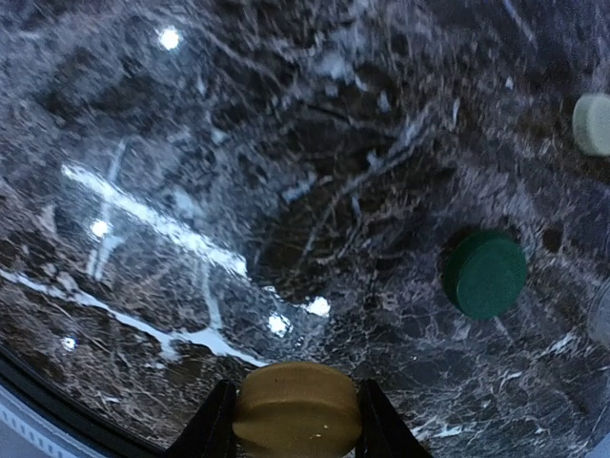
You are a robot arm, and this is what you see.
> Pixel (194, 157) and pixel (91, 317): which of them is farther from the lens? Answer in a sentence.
As for pixel (194, 157) and pixel (91, 317), the farther away is pixel (91, 317).
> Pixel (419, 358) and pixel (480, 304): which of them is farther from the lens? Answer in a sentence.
As for pixel (419, 358) and pixel (480, 304), the farther away is pixel (419, 358).
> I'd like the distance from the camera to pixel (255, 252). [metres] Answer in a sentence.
The distance from the camera to pixel (255, 252) is 0.135 metres.
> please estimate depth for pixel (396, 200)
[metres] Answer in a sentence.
The photo places pixel (396, 200) at a depth of 0.128 metres.
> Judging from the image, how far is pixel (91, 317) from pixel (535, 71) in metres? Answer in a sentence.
Between pixel (91, 317) and pixel (535, 71), the distance is 0.251 metres.
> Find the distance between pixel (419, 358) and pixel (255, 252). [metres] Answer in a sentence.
The 3D distance between pixel (419, 358) and pixel (255, 252) comes to 0.098 metres.
